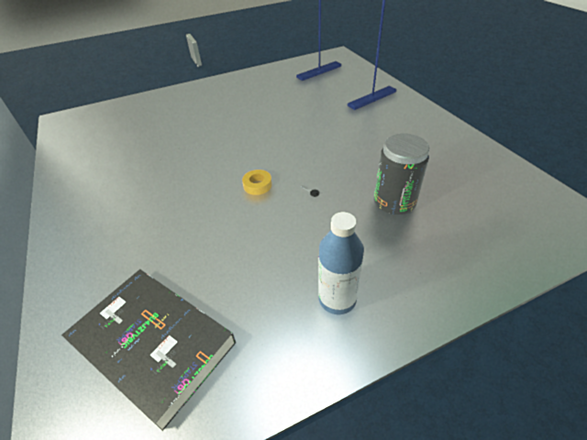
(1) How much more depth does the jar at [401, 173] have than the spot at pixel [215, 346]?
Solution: 127 millimeters more distance.
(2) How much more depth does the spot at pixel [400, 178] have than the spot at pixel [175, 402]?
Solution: 172 millimeters more distance.
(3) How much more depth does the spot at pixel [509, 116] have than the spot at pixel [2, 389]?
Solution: 1920 millimeters more distance.
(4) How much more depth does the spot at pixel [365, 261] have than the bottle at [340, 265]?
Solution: 154 millimeters more distance.
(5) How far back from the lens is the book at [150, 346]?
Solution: The book at [150, 346] sits about 489 millimeters away.
